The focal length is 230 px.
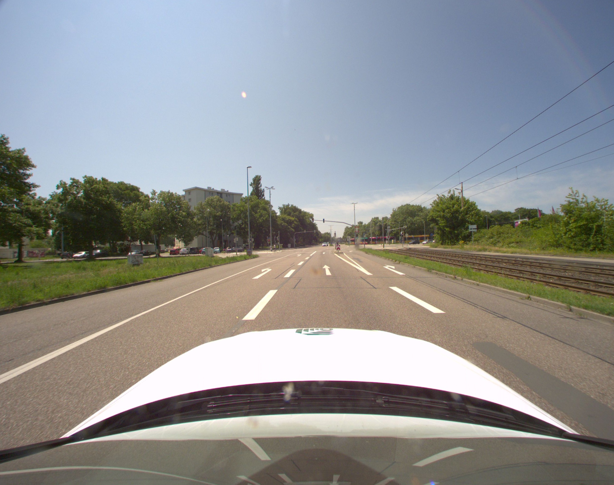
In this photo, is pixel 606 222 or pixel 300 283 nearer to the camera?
pixel 300 283

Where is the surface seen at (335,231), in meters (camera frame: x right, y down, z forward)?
(4.73, -1.77, 45.14)

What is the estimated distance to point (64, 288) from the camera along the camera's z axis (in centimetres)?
861

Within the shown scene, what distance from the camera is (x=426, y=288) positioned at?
761 centimetres

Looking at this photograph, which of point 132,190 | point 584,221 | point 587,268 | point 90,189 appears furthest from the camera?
point 132,190

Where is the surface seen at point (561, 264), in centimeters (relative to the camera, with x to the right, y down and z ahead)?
(1429, 132, 1313)

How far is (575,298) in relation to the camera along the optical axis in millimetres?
5355

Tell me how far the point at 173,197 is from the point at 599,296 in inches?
1862

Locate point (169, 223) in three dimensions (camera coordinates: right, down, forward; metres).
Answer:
(-23.67, -2.97, 38.26)

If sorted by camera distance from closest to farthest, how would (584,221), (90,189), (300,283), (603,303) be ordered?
(603,303)
(300,283)
(584,221)
(90,189)

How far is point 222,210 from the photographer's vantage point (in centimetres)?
7469

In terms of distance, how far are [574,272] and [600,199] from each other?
1539 centimetres

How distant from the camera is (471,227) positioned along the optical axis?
3480 centimetres

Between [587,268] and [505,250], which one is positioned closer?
[587,268]

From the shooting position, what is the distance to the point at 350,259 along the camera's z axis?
20.7 metres

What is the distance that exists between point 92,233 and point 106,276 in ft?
112

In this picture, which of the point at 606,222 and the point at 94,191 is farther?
the point at 94,191

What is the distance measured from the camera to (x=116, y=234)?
128ft

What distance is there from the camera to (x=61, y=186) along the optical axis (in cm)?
3521

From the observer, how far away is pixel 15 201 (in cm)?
3594

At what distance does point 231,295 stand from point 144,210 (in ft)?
131

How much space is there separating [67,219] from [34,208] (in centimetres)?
368

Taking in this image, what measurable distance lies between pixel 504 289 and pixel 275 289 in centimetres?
702
